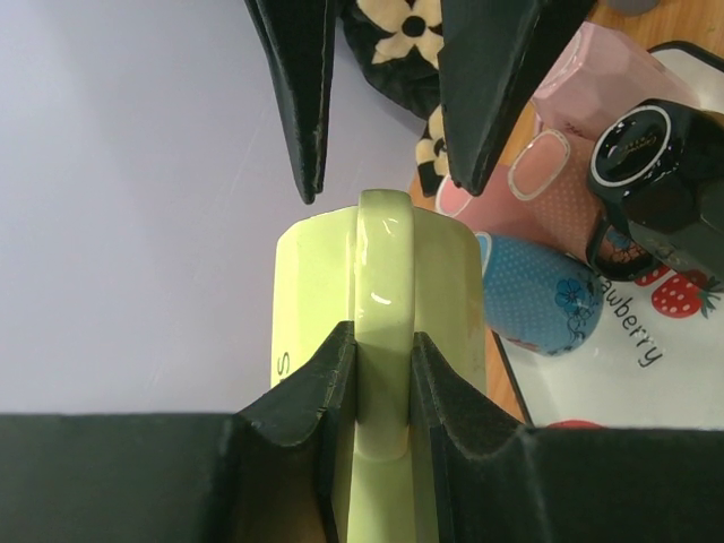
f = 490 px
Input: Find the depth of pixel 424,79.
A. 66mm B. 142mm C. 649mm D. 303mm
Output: C
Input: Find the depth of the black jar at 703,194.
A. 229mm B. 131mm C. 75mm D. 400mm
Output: A
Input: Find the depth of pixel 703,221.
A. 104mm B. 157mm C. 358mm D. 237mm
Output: D
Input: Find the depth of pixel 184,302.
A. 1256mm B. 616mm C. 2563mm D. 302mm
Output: B
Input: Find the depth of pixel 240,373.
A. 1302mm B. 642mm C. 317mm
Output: B
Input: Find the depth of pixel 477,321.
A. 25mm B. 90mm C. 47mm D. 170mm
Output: D
